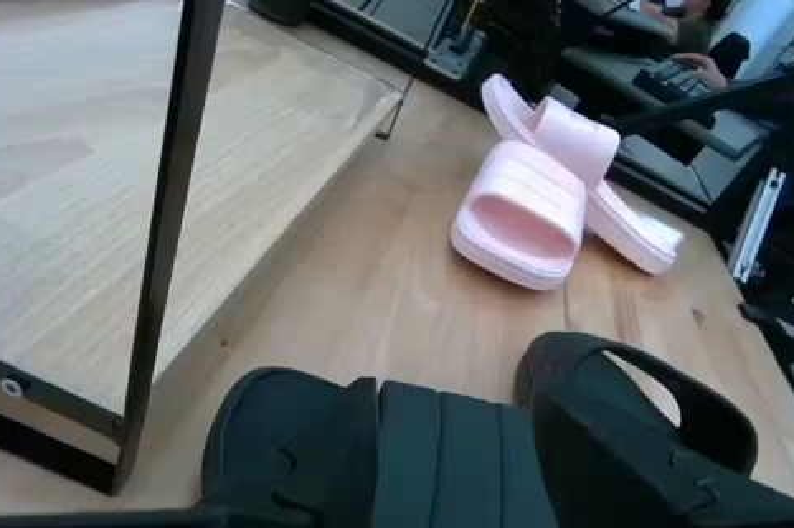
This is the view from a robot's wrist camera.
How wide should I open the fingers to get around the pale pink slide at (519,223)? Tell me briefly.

That'd be about 9.5 cm.

